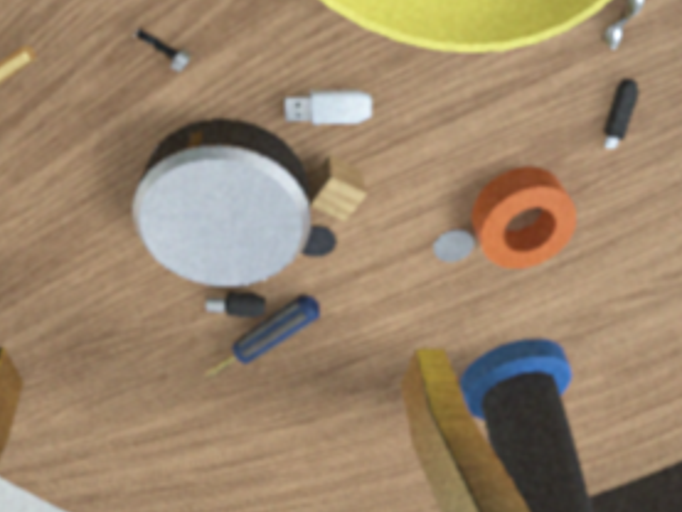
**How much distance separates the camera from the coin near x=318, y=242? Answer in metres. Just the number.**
0.300

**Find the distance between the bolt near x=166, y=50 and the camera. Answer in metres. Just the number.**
0.210

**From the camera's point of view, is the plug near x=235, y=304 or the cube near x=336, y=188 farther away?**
plug

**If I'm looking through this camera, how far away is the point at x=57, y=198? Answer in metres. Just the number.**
0.265

